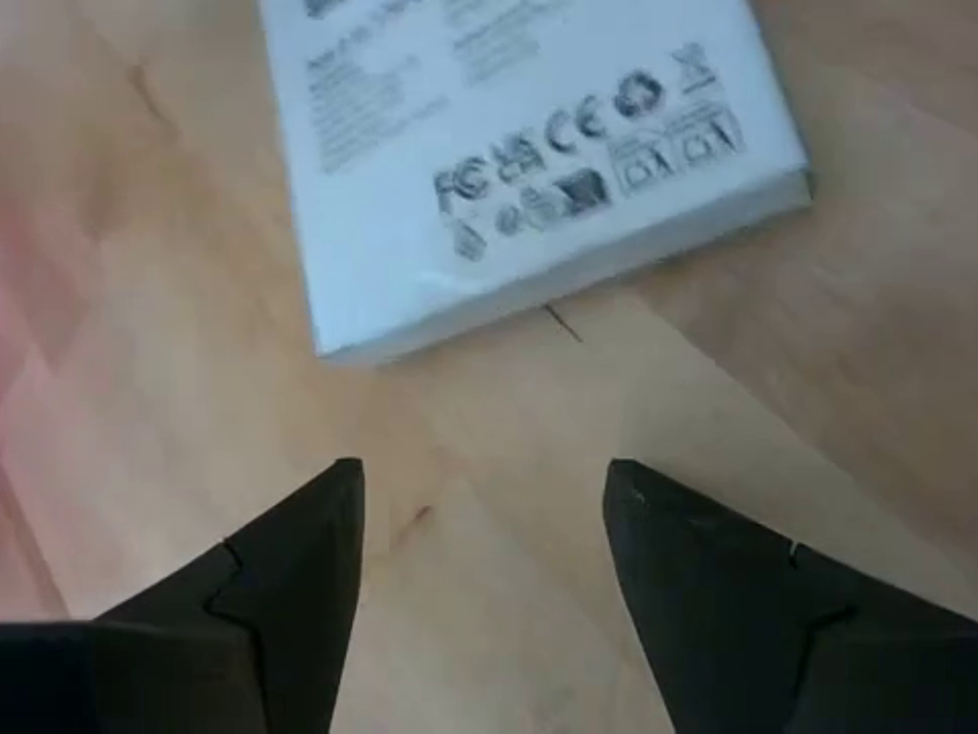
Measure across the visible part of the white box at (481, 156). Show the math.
True size ≈ 8.4 cm
Opposite edges: (289, 186), (784, 109)
Apparent size = √((784 − 289)² + (186 − 109)²) = 501 px
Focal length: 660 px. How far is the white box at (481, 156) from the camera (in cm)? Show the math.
Depth = focal length × true size ÷ apparent size = 660 × 8.4 ÷ 501 = 11.1 cm
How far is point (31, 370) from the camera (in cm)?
21.9
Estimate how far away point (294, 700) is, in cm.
6.9
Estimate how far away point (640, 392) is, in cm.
10.8
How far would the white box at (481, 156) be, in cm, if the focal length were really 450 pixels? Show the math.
Depth = focal length × true size ÷ apparent size = 450 × 8.4 ÷ 501 = 7.5 cm
